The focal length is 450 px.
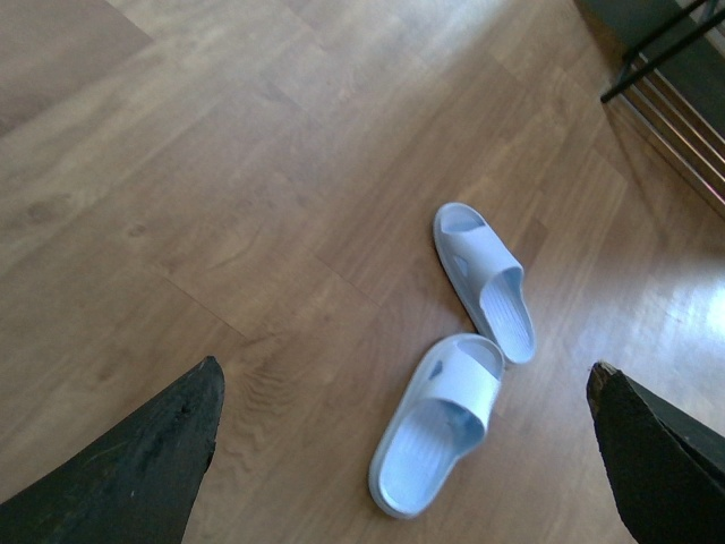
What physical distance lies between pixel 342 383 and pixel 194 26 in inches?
19.63

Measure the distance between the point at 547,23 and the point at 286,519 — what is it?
3.283 feet

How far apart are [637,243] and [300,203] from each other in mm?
625

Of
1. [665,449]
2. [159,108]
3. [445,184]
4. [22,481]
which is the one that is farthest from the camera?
[445,184]

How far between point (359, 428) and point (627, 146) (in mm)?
785

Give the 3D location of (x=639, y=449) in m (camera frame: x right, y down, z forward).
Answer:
(0.050, 0.031, 0.081)

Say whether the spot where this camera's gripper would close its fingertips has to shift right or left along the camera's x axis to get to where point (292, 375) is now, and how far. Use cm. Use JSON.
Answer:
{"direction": "left", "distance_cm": 8.6}

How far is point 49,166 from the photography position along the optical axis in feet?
1.563

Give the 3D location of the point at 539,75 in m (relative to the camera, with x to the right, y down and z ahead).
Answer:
(0.334, -0.381, 0.844)

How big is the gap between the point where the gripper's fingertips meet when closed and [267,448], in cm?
42.1

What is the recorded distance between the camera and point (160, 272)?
48.3cm

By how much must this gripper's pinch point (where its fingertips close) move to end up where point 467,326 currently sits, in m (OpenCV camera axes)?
(0.133, 0.044, 0.508)

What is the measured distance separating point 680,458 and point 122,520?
87 millimetres

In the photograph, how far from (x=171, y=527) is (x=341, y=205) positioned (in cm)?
52.6

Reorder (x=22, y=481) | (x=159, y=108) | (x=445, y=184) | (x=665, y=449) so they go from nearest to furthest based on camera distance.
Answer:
1. (x=665, y=449)
2. (x=22, y=481)
3. (x=159, y=108)
4. (x=445, y=184)

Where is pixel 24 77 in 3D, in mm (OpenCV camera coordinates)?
(-372, -221, 495)

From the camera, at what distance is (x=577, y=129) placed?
0.839 meters

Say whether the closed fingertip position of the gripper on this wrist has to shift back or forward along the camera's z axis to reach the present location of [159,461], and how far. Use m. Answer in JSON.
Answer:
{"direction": "back", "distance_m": 0.029}

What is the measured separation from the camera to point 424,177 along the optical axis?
0.651m

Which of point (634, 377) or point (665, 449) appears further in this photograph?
point (634, 377)

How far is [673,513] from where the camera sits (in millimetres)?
74

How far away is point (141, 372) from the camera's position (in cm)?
44.7

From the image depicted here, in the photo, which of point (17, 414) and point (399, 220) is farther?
point (399, 220)

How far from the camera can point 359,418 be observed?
1.709ft

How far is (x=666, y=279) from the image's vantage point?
815 millimetres

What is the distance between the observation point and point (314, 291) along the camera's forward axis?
21.28 inches
